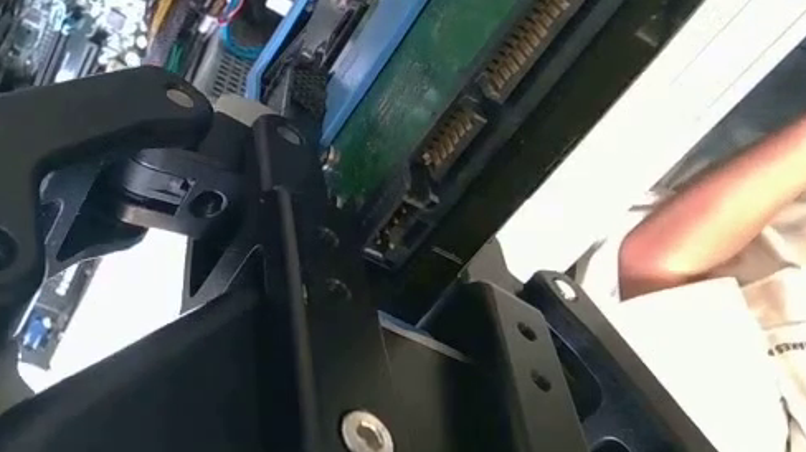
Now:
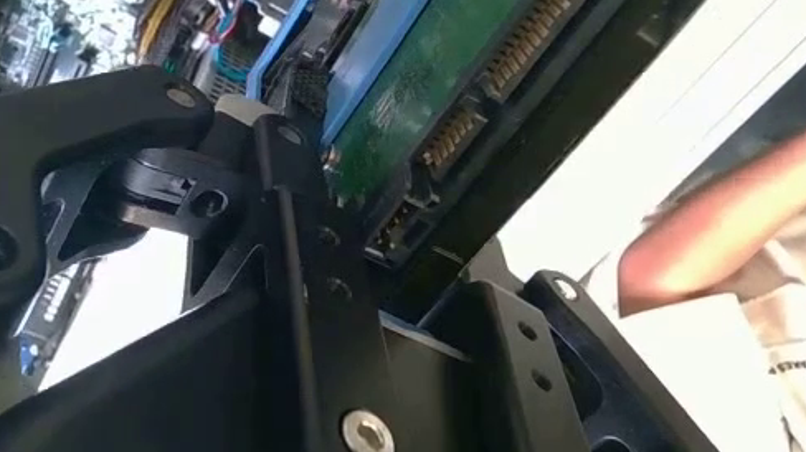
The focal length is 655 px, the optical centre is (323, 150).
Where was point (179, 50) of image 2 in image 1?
[187, 33]
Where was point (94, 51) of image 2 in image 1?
[105, 35]
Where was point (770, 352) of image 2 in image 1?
[769, 334]
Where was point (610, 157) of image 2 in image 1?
[605, 139]
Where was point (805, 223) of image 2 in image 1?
[800, 210]
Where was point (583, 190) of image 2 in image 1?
[579, 172]
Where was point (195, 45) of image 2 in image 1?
[202, 28]
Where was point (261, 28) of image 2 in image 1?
[269, 5]
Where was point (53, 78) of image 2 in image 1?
[63, 63]
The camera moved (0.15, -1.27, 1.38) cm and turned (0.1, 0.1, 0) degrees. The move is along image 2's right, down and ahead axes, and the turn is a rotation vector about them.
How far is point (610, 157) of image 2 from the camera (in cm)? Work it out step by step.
Same point in image 1: (605, 139)
Lens distortion: small
Without the rotation = (605, 139) rotated by (-0.1, -0.1, 0) degrees = (604, 140)
Parallax in y = 140 - 157 = -17 px
Pixels from centre = 140 - 150 = -10 px
Depth = (focal length · move down - pixels from centre · move ahead) / parallax = (655 · (-1.27) - (-10) · 1.38) / (-17) = (-831.85 - (-13.8)) / (-17) = -818.05 / (-17) = 48.1 cm
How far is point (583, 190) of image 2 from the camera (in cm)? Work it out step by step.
Same point in image 1: (579, 172)
Lens distortion: small
Without the rotation = (579, 172) rotated by (-0.1, -0.1, 0) degrees = (578, 173)
Parallax in y = 173 - 190 = -17 px
Pixels from centre = 173 - 150 = 23 px
Depth = (focal length · move down - pixels from centre · move ahead) / parallax = (655 · (-1.27) - 23 · 1.38) / (-17) = (-831.85 - 31.74) / (-17) = -863.59 / (-17) = 50.8 cm
